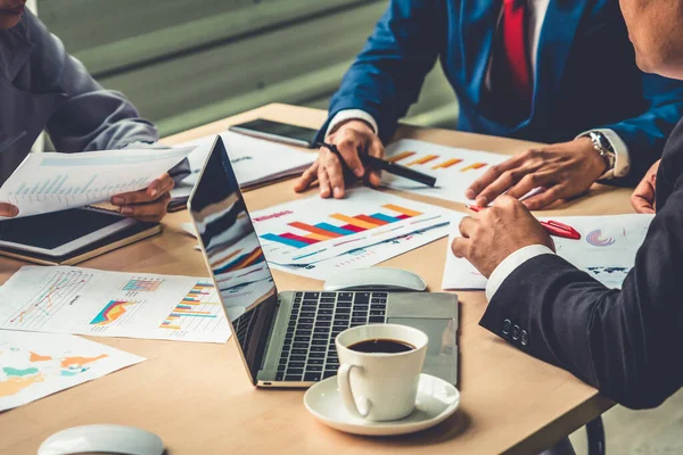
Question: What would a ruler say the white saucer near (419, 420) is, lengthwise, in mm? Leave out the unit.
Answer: 136

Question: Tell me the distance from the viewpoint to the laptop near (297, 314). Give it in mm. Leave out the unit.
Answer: 1397

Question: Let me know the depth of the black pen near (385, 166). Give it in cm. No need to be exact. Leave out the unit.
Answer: 182

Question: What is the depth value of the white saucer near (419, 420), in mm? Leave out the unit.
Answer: 1208

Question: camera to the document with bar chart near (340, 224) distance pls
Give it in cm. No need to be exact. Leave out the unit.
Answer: 166

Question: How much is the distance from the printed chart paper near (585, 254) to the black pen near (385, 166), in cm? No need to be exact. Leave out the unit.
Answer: 40

